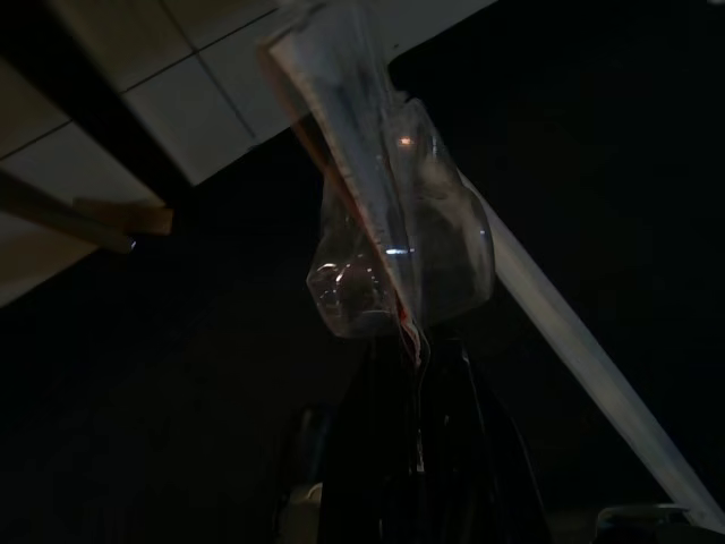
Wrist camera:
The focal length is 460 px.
[request] Could you estimate how far the point at (x=195, y=185) is from the camera? A rough figure will do.
[reply] Approximately 675 mm
[request] Depth reading at the dark table leg at (x=95, y=95)? A rough figure will do.
[reply] Approximately 398 mm
[request] How far off is the point at (x=622, y=374) from whoever took this picture? A rough figure will do.
[reply] Approximately 692 mm
[request] Tell me if the point at (x=660, y=19) is beyond 2000 mm from the camera. Yes or no?
[reply] No
[request] Quick one: how much further out is the point at (x=90, y=249) than the point at (x=446, y=176)? A rough figure will do.
[reply] Approximately 533 mm
[request] For this photo, is the point at (x=672, y=23) or the point at (x=93, y=246) closer to the camera?
[reply] The point at (x=93, y=246)
[request] How far is it from the dark table leg at (x=95, y=95) over to the point at (x=672, y=23)? A rough figure will do.
[reply] Approximately 971 mm
[request] Measure how far the point at (x=90, y=249) and the point at (x=446, y=176) are from each other. A rough figure will do.
[reply] Approximately 676 mm
